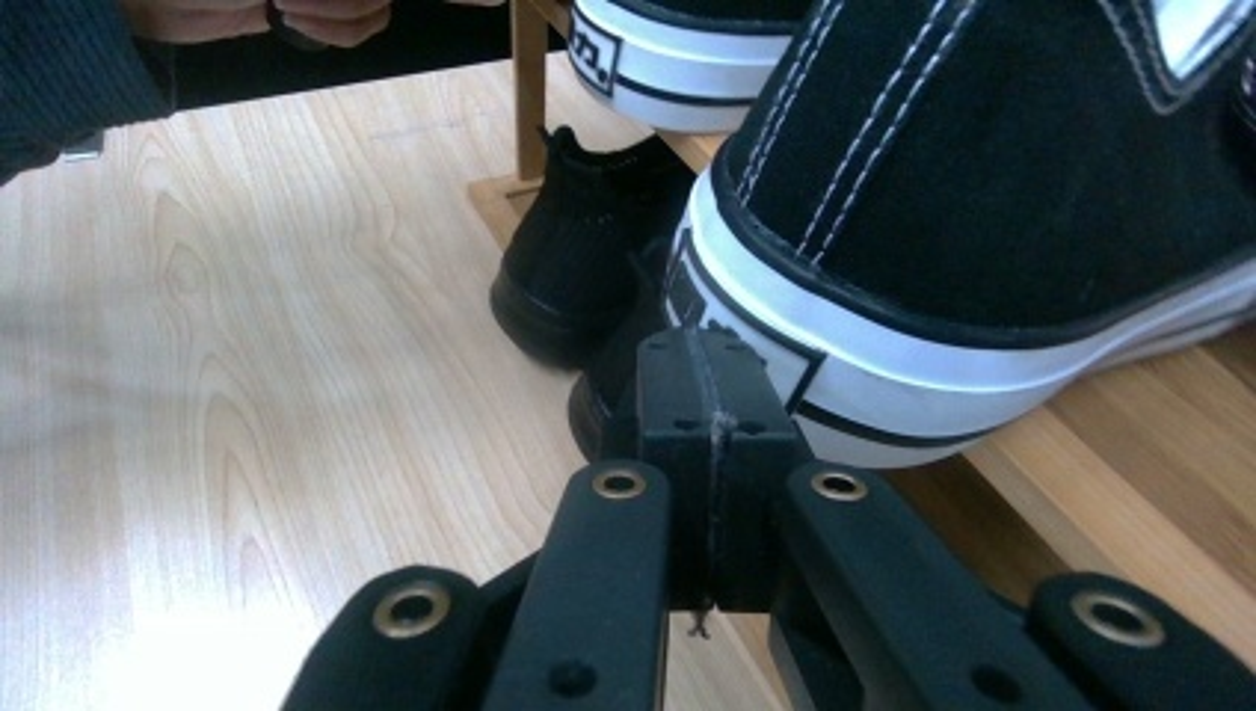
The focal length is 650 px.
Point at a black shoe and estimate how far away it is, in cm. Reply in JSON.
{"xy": [608, 202], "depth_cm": 29.8}
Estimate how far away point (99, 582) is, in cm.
27.4
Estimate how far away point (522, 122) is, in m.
0.424
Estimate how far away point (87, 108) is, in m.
0.210
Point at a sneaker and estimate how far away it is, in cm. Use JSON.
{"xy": [673, 57], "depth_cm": 17.9}
